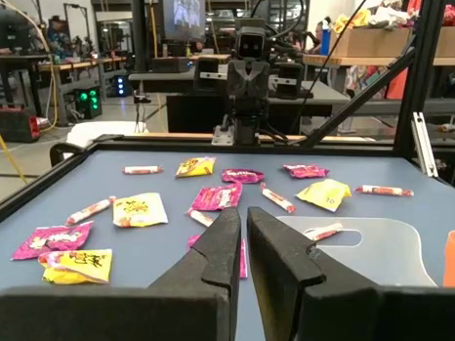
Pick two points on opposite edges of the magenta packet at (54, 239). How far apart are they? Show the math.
Actual span: about 8.4 cm
Edge pixels: (20, 245), (88, 234)
Span in pixels = sqrt((88 - 20)^2 + (245 - 234)^2) = 69 px
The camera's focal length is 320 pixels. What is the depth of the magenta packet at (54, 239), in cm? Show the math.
Depth = focal length * actual span / span in pixels = 320 * 8.4 / 69 = 39.0 cm
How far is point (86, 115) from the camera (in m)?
4.809
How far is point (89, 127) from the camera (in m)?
1.941
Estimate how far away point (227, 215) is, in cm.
9.7
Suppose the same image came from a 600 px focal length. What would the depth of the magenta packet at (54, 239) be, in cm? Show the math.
Depth = focal length * actual span / span in pixels = 600 * 8.4 / 69 = 73.0 cm
